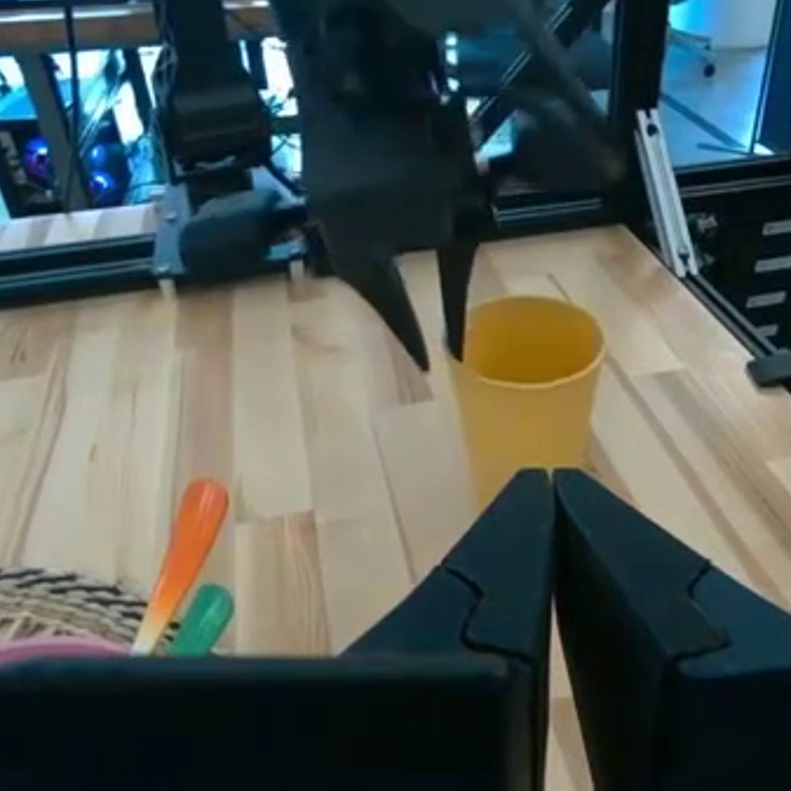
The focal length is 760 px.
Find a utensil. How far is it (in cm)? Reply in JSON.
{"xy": [205, 498], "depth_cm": 28.0}
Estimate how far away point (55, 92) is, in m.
1.782
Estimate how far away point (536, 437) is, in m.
0.368
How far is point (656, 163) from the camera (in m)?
0.671
